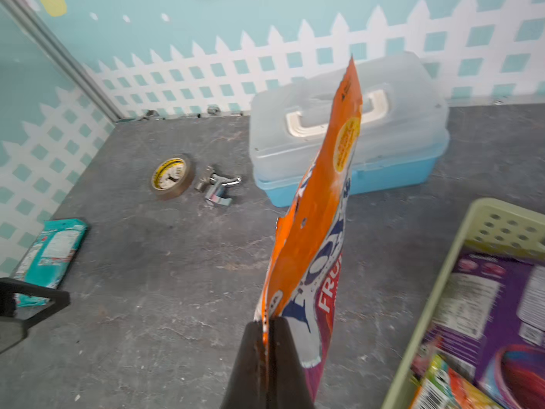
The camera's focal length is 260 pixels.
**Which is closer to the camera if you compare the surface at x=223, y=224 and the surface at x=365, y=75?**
surface at x=365, y=75

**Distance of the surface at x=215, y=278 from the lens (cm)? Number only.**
42.1

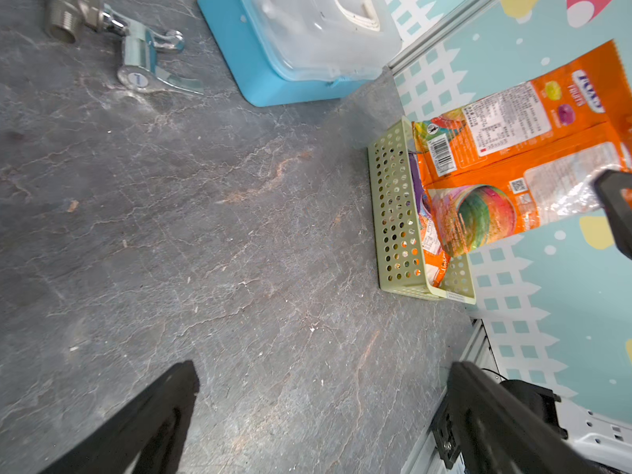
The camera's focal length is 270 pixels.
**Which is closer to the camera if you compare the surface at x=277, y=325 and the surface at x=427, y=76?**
surface at x=277, y=325

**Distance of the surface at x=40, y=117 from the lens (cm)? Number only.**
18.7

